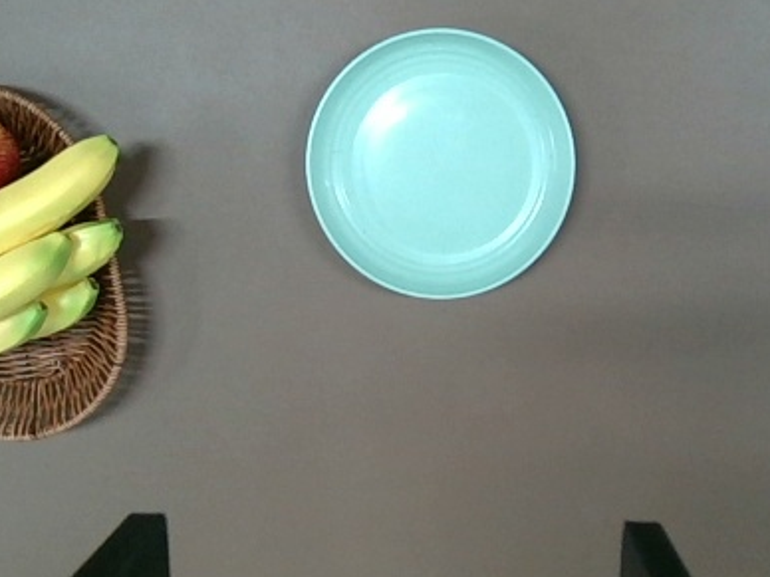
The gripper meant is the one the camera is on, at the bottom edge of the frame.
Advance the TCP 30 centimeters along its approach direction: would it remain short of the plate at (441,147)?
Yes.
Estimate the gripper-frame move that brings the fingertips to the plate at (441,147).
Right by 0.7 centimeters, up by 12.1 centimeters, forward by 43.0 centimeters.
